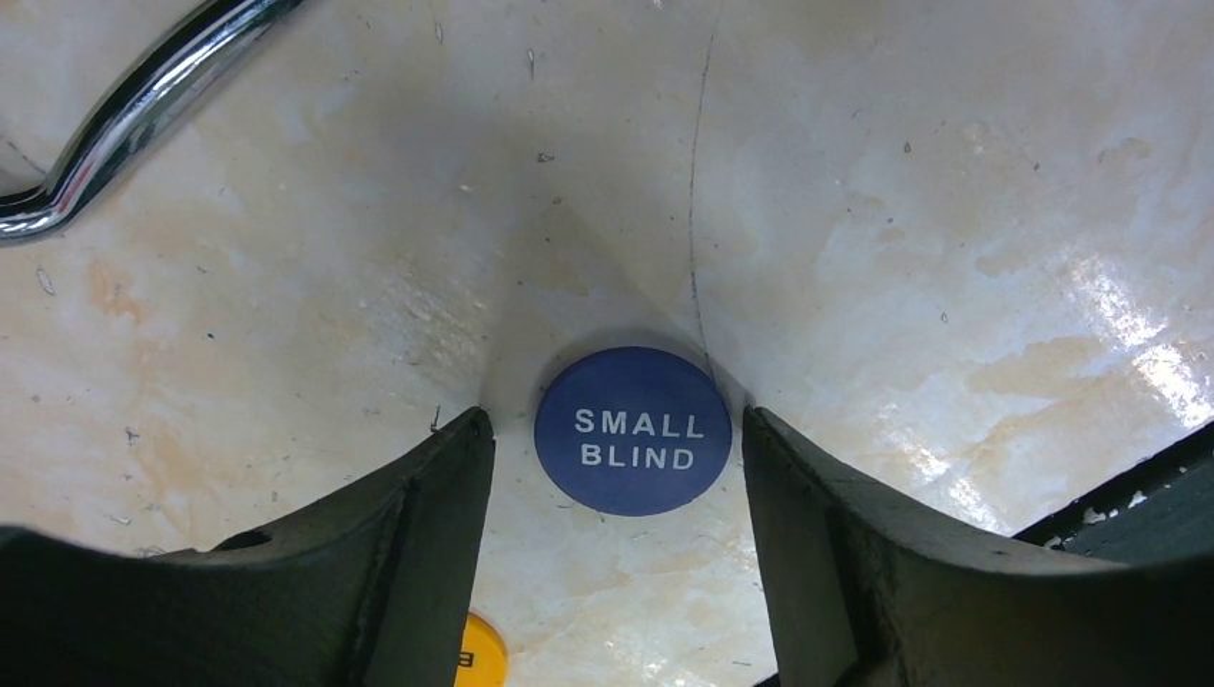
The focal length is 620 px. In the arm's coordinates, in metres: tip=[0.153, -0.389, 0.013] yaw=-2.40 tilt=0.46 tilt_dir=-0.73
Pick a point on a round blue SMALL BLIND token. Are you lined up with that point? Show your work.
Round blue SMALL BLIND token: pixel (634, 430)
Spot straight below the gripper: (617, 423)
Gap right in the picture ≈ 0.004 m
Gap up in the picture ≈ -0.001 m
Picture right, in the arm's axes = (cos(yaw), sin(yaw)) = (cos(-2.40), sin(-2.40)) = (-0.737, -0.675)
Picture up, in the arm's axes = (-sin(yaw), cos(yaw)) = (0.675, -0.737)
Move = gap right × picture right + gap up × picture up = 0.004 × (-0.737, -0.675) + (-0.001) × (0.675, -0.737) = (-0.004, -0.002) m
New position = tip + move = (0.153, -0.389) + (-0.004, -0.002) = (0.149, -0.391) m
Length of the move = √((-0.004)² + (-0.002)²) = 0.004 m
Lined up (within 0.02 m)? 0.004 < 0.02, so yes
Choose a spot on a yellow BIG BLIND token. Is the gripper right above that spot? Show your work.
Yellow BIG BLIND token: pixel (483, 651)
Spot straight below the gripper: (617, 423)
Gap right in the picture ≈ -0.041 m
Gap up in the picture ≈ -0.083 m
Picture right, in the arm's axes = (cos(yaw), sin(yaw)) = (cos(-2.40), sin(-2.40)) = (-0.737, -0.675)
Picture up, in the arm's axes = (-sin(yaw), cos(yaw)) = (0.675, -0.737)
Move = gap right × picture right + gap up × picture up = -0.041 × (-0.737, -0.675) + (-0.083) × (0.675, -0.737) = (-0.026, 0.089) m
New position = tip + move = (0.153, -0.389) + (-0.026, 0.089) = (0.127, -0.300) m
Length of the move = √((-0.026)² + 0.089²) = 0.093 m
Lined up (within 0.02 m)? 0.093 ≥ 0.02, so no
